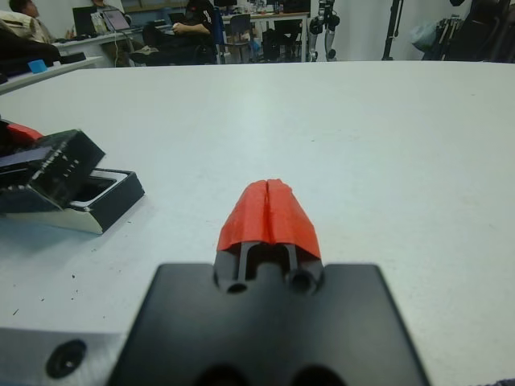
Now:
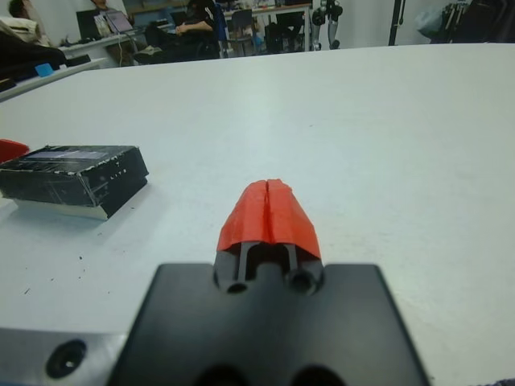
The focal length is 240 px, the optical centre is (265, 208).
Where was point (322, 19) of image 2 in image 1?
[319, 28]
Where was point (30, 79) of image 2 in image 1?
[22, 75]
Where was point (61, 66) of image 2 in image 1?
[55, 63]
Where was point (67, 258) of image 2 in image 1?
[59, 276]
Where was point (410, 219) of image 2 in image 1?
[414, 243]
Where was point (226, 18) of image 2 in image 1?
[224, 22]
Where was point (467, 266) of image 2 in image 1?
[473, 296]
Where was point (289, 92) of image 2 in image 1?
[289, 103]
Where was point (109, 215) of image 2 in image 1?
[103, 229]
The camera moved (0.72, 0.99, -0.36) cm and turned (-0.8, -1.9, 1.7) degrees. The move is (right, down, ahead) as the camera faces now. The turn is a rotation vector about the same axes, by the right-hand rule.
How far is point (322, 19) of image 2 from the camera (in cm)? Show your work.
In image 1: (319, 28)
Lens distortion: small
With the camera's turn undone = (319, 28) rotated by (0.8, 1.9, -1.7) degrees = (323, 20)
Parallax in x = 323 - 322 = 1 px, too small to triangulate
Depth by eye ≈ 208.3 cm
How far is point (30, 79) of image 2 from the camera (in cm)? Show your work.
In image 1: (22, 75)
Lens distortion: too large to triangulate
Depth by eye ≈ 72.2 cm
